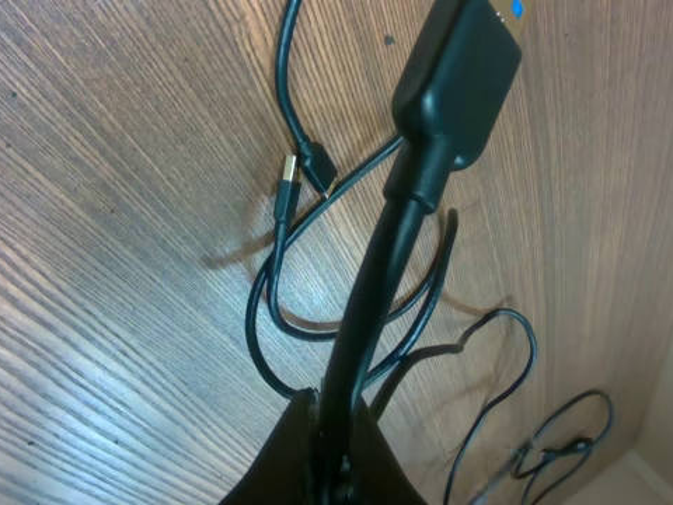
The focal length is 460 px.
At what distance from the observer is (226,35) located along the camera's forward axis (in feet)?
0.587

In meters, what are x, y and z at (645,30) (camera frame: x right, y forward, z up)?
(0.198, 0.290, 0.142)

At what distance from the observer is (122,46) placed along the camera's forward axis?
165 mm

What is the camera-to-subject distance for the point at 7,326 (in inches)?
7.92

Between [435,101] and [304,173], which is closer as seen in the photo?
[435,101]

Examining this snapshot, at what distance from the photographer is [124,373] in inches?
9.65

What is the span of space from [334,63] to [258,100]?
1.53 inches

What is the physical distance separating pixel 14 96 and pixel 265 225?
0.383ft

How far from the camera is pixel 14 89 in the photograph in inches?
6.18

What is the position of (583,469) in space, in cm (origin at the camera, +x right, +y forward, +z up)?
(46.8, 85.6, -41.0)

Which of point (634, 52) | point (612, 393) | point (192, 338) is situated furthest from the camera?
point (612, 393)

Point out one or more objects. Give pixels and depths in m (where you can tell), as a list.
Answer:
- held cord (372, 281)
- large plug (457, 70): 0.082 m

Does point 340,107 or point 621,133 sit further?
point 621,133

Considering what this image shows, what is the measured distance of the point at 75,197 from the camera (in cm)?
18.5

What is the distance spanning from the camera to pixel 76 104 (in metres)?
0.168

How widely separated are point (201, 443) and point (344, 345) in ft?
0.876

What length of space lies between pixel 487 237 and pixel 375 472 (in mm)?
290

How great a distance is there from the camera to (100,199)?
0.624ft
